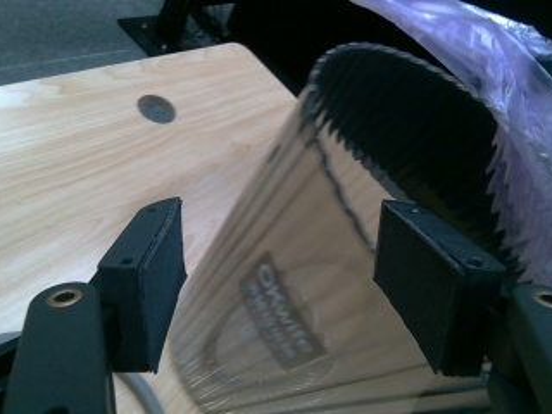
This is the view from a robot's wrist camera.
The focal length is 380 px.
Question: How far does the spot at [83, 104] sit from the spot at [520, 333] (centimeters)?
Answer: around 45.6 cm

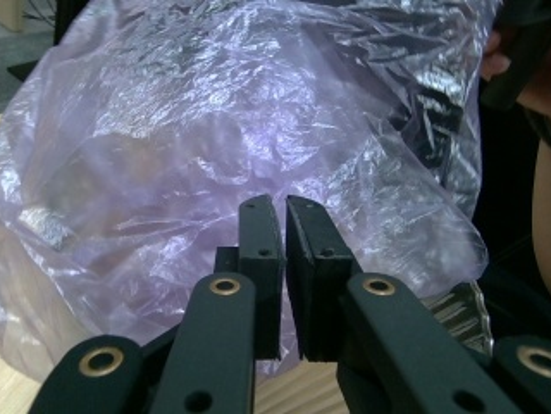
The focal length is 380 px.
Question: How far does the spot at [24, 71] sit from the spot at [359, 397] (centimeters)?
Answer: around 184.8 cm

